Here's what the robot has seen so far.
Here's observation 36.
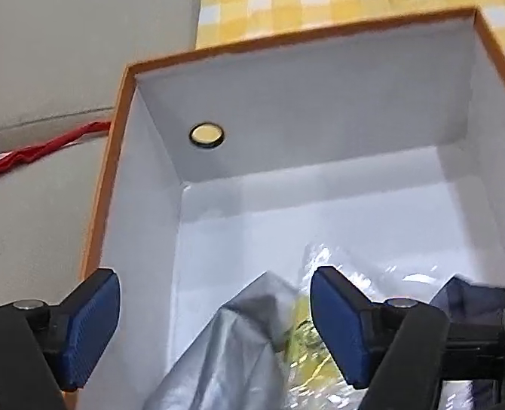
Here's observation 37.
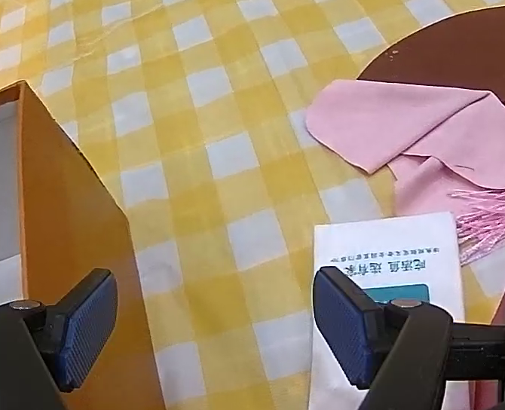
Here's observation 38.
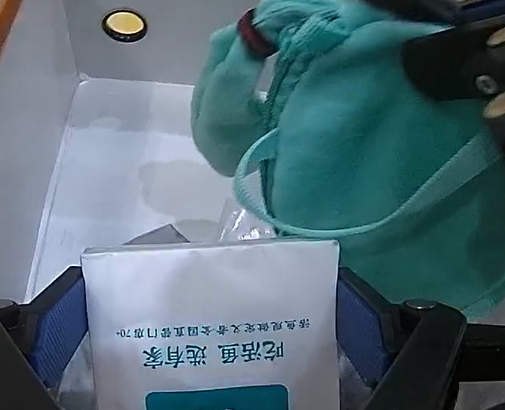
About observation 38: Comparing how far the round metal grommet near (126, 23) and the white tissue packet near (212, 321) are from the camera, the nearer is the white tissue packet.
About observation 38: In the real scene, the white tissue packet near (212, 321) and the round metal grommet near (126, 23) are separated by 18.2 centimeters, point to point.
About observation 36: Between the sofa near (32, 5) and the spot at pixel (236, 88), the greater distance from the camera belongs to the sofa near (32, 5).
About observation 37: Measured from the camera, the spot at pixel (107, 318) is 13.2 centimeters away.
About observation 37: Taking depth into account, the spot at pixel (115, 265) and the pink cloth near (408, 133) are 17.0 centimeters apart.
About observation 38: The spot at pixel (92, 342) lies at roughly 13.9 centimeters from the camera.
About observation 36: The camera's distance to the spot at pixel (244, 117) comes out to 35.6 centimeters.
